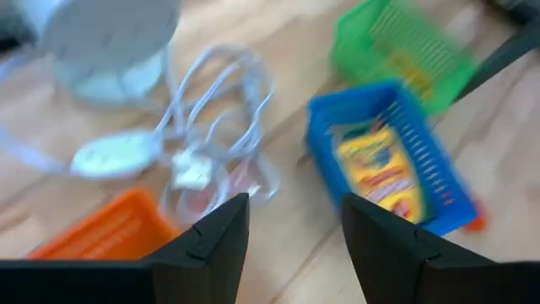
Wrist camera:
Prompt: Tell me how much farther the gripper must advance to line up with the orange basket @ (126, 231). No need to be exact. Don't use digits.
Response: Eight centimetres.

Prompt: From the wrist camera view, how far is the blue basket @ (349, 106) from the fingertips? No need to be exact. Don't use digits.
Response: Twenty centimetres.

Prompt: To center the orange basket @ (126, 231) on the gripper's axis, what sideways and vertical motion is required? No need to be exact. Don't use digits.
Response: Thirteen centimetres left and eight centimetres down.

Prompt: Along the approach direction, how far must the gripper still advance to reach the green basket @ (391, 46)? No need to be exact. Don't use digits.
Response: Thirty centimetres.

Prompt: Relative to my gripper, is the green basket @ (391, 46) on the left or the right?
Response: Right.

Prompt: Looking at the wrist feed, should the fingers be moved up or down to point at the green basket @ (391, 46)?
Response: Up.

